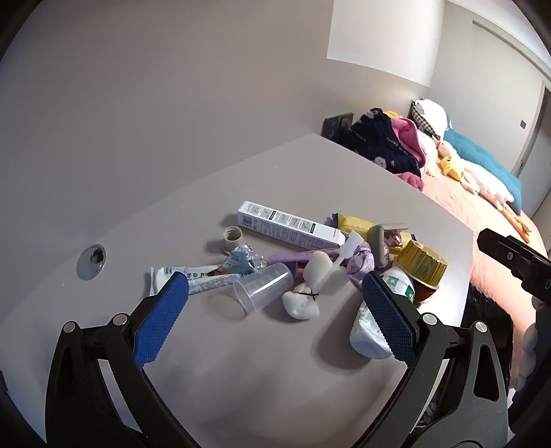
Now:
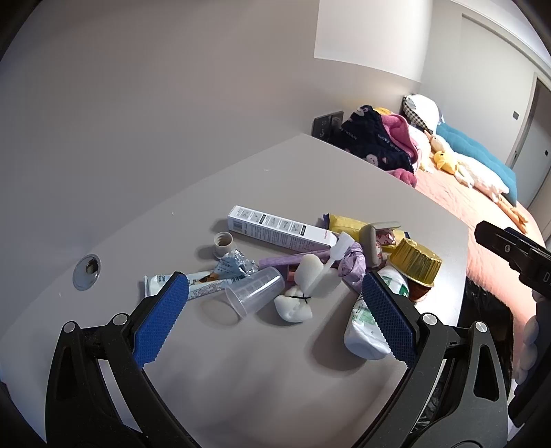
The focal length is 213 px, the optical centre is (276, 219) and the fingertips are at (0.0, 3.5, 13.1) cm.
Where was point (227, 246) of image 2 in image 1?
[236, 241]
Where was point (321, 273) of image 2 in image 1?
[330, 270]
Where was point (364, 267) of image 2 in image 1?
[373, 266]
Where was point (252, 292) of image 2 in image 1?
[260, 287]
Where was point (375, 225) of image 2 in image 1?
[383, 226]
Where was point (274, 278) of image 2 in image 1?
[282, 274]
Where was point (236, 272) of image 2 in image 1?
[244, 267]
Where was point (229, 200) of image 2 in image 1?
[239, 195]
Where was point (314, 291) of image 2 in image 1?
[323, 288]
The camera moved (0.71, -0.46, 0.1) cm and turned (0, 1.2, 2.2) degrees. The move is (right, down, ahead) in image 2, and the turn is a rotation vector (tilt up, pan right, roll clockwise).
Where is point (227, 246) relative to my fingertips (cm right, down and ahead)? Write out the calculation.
In image 1: (236, 241)
Lens distortion: small
With the camera's turn undone = (236, 241) rotated by (0, -1.2, -2.2) degrees = (232, 243)
Parallax in x = 232 − 227 = 5 px, too small to triangulate
Estimated depth ≈ 25.5 cm
Right of the camera ≈ -6.1 cm
Down from the camera ≈ 3.4 cm
From the fingertips = (right, down, depth) − fingertips = (-6.1, 3.4, 25.5) − (0.0, 3.5, 13.1) = (-6.1, -0.1, 12.4) cm
Would closing now pinch that exact spot? no
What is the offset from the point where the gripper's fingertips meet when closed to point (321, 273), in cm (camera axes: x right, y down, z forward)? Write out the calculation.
In image 1: (330, 270)
Lens distortion: small
With the camera's turn undone = (330, 270) rotated by (0, -1.2, -2.2) degrees = (327, 268)
Parallax in x = 327 − 321 = 6 px, too small to triangulate
Estimated depth ≈ 21.1 cm
Right of the camera ≈ 4.6 cm
Down from the camera ≈ 5.6 cm
From the fingertips = (right, down, depth) − fingertips = (4.6, 5.6, 21.1) − (0.0, 3.5, 13.1) = (4.6, 2.1, 8.0) cm
Would closing now pinch that exact spot? no
